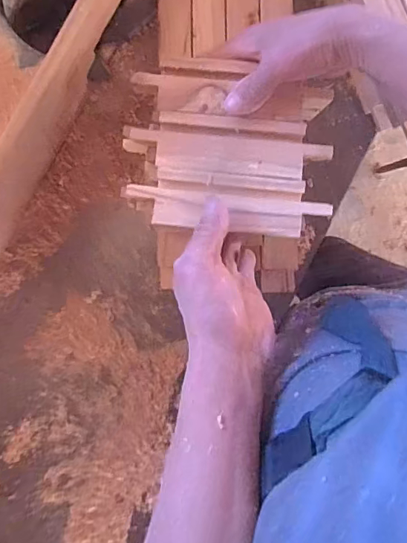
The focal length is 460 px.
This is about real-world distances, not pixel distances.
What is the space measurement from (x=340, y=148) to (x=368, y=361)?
0.316 meters

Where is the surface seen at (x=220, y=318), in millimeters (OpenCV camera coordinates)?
(13, 29, 338)

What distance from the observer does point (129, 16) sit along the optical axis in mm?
521

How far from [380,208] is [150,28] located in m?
1.042

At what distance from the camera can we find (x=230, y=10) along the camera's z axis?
48.2 cm

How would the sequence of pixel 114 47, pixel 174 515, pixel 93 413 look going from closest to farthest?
pixel 174 515 < pixel 114 47 < pixel 93 413

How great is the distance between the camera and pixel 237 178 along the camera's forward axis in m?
0.397

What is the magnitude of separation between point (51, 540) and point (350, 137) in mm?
598

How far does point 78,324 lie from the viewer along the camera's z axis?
0.573 m

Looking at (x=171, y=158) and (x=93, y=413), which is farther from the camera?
(x=93, y=413)

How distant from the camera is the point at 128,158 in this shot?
21.55 inches

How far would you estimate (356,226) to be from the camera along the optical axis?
136.3 cm

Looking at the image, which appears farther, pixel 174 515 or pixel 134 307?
pixel 134 307

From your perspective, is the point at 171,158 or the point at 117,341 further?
the point at 117,341

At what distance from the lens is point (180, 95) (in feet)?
1.268

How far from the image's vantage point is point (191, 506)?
332 millimetres

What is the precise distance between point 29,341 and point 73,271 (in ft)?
0.318

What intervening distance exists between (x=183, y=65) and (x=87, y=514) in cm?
52.2

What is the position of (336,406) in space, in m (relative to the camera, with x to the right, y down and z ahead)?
(0.090, 0.085, 0.332)

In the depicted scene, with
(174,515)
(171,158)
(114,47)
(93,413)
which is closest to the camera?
(174,515)

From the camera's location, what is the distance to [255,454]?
0.354 metres

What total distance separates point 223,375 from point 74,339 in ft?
0.949

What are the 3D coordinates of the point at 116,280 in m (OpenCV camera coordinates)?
(-0.105, 0.004, 0.570)
